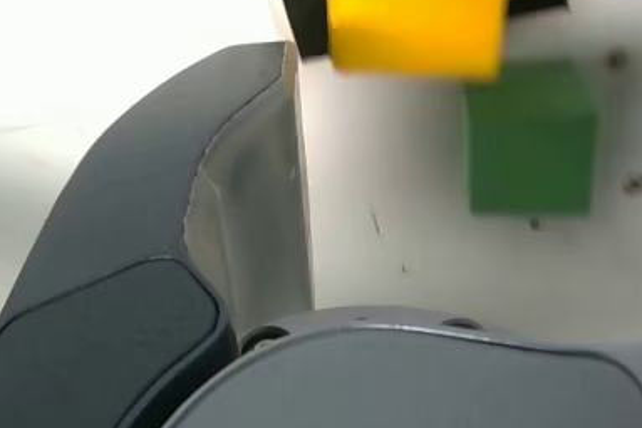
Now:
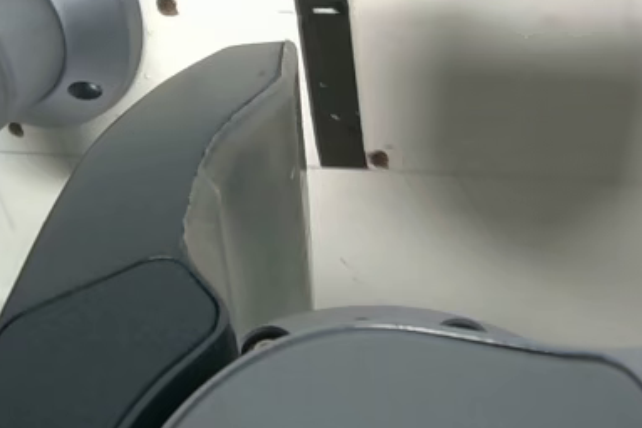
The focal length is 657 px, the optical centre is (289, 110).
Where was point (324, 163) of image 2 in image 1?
out of view
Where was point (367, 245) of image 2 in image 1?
out of view
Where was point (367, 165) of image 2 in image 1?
out of view
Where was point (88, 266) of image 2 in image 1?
on the gripper
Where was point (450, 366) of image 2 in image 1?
on the gripper
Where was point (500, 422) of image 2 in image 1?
on the gripper
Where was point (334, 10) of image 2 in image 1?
out of view
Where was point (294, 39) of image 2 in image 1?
out of view
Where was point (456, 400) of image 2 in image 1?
on the gripper
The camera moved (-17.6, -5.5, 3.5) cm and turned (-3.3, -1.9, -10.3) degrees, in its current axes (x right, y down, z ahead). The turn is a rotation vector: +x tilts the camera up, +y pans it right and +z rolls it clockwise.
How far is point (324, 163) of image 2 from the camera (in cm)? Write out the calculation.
In image 1: out of view, so can't triangulate
Depth ≈ 27.3 cm
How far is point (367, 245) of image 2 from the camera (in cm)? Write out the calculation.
In image 1: out of view, so can't triangulate
Depth ≈ 28.8 cm
